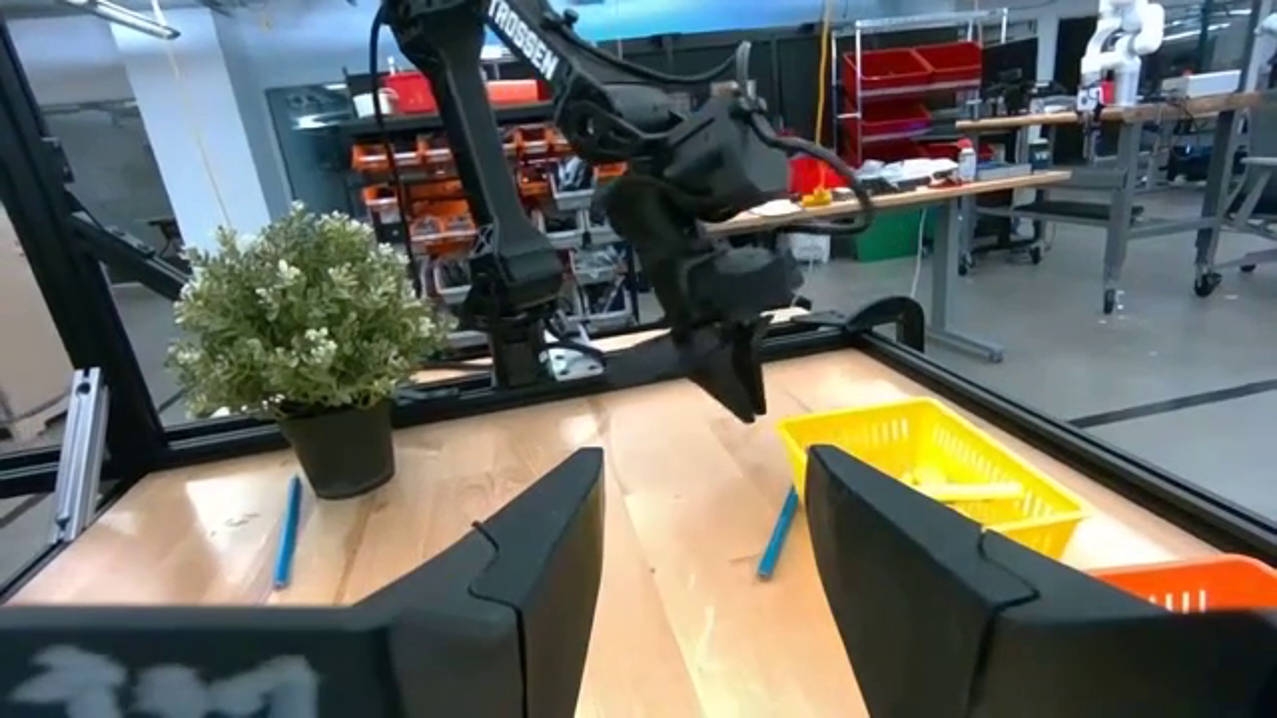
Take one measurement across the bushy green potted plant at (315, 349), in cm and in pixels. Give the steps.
Real size: about 15.7 cm
Opposite edges: (181, 296), (400, 383)
Apparent size = sqrt((400 - 181)^2 + (383 - 296)^2) = 236 px
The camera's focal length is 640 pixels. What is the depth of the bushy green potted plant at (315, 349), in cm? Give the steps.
Distance from the camera = focal length * real size / apparent size = 640 * 15.7 / 236 = 42.6 cm
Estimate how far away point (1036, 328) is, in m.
3.164
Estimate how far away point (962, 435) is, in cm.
40.7
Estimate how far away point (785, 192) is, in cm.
44.5
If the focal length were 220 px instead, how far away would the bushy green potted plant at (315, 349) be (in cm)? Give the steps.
Distance from the camera = focal length * real size / apparent size = 220 * 15.7 / 236 = 14.6 cm
